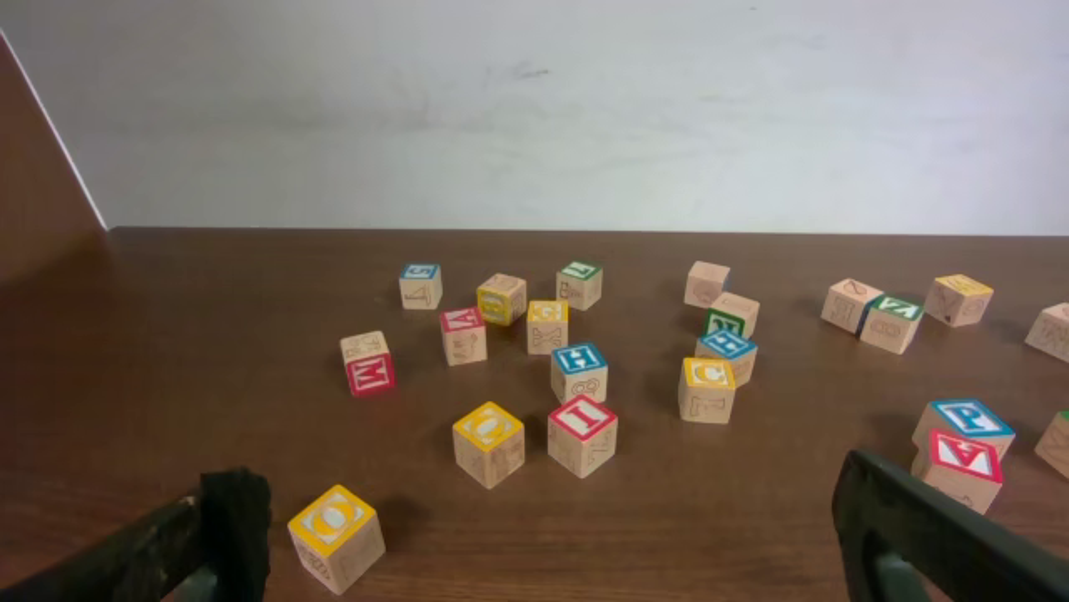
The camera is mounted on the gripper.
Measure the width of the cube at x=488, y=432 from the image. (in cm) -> It measures about 4.3 centimetres.
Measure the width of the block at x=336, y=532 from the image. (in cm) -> It measures about 4.1 centimetres.
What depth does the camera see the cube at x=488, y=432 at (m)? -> Roughly 0.306 metres from the viewpoint.
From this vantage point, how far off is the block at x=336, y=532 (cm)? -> Depth: 24.9 centimetres.
